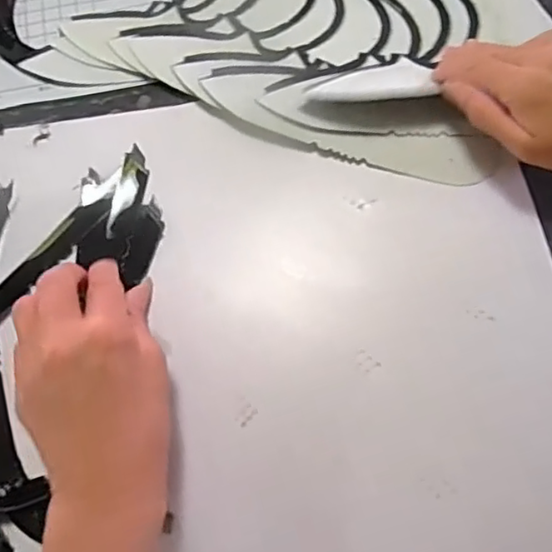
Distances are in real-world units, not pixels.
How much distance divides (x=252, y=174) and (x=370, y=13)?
15.3 centimetres

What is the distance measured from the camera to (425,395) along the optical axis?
0.36 m

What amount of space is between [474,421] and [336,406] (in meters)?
0.08

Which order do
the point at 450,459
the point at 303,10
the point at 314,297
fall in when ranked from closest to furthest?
the point at 450,459 → the point at 314,297 → the point at 303,10

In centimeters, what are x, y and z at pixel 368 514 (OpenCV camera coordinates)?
(5.1, 12.8, 34.9)

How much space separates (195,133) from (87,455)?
8.47 inches

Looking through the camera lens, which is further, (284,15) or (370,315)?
(284,15)

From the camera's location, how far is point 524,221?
1.252 ft

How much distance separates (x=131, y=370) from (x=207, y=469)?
8.4 centimetres

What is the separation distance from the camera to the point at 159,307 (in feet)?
1.26

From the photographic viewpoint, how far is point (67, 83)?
0.44 metres

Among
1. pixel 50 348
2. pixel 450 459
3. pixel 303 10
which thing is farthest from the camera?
pixel 303 10

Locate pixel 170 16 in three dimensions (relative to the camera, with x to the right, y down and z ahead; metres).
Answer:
(-0.079, -0.195, 0.449)

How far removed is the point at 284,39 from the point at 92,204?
0.582ft

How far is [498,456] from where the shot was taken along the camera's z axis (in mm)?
347

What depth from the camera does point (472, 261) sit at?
1.242ft

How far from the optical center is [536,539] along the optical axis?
33.4 cm

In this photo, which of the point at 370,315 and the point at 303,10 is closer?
the point at 370,315

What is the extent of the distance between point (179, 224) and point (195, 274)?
3.6 cm

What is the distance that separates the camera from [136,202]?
1.337ft

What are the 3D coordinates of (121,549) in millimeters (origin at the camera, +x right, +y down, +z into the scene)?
(-69, 121, 295)

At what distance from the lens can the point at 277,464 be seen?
35.9cm

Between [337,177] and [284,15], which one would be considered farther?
[284,15]
